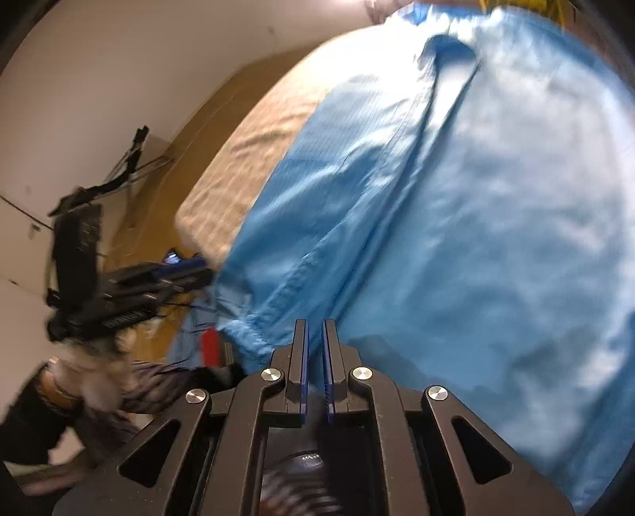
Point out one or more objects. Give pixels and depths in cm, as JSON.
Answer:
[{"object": "garment", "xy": [476, 222], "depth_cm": 14.4}]

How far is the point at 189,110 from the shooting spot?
1887mm

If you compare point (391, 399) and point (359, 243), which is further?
point (359, 243)

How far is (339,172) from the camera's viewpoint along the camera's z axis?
0.699 ft

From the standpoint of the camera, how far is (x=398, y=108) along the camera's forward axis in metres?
0.220

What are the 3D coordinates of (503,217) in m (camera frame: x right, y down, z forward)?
(0.138, -0.033, 0.134)

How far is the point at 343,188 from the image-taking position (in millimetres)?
205

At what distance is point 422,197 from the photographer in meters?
0.172

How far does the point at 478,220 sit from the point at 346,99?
0.242 meters

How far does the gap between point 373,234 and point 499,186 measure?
0.112m

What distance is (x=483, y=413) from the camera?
97 millimetres

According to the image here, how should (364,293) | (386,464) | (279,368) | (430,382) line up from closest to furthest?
(386,464) < (279,368) < (430,382) < (364,293)

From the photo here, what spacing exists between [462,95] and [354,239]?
213 mm

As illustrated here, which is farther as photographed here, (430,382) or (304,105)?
(304,105)

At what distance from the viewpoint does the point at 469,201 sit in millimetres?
151

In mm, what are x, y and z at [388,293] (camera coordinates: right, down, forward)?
(52, 20, 159)

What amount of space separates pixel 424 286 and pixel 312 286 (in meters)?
0.077

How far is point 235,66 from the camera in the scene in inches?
73.21
